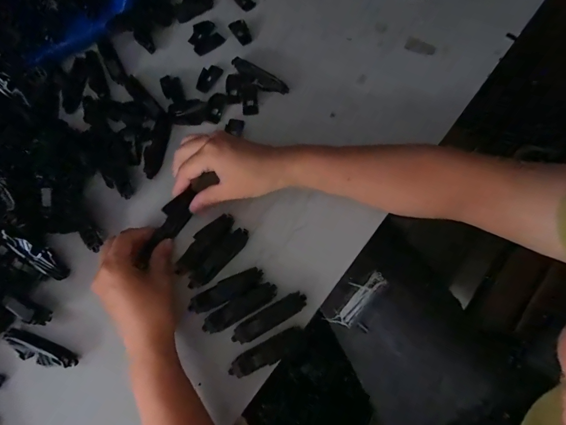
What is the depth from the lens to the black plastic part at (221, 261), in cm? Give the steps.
Edges: (246, 229), (189, 288)
True size parallel to the image plane ≈ 8.7 cm
Size in pixels = √((246 - 189)² + (288 - 229)²) = 82 px
Focal length ≈ 350 px
Depth = focal length · true size / size in pixels = 350 · 8.7 / 82 = 37.1 cm
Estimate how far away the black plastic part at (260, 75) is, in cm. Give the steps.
Edges: (231, 61), (288, 93)
True size parallel to the image plane ≈ 7.9 cm
Size in pixels = √((288 - 231)² + (93 - 61)²) = 65 px
Depth = focal length · true size / size in pixels = 350 · 7.9 / 65 = 42.5 cm
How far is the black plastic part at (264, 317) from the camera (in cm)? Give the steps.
Edges: (232, 340), (305, 296)
True size parallel to the image plane ≈ 8.6 cm
Size in pixels = √((305 - 232)² + (340 - 296)²) = 85 px
Depth = focal length · true size / size in pixels = 350 · 8.6 / 85 = 35.4 cm
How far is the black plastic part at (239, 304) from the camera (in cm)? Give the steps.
Edges: (202, 330), (275, 285)
True size parallel to the image plane ≈ 8.6 cm
Size in pixels = √((275 - 202)² + (330 - 285)²) = 86 px
Depth = focal length · true size / size in pixels = 350 · 8.6 / 86 = 35.0 cm
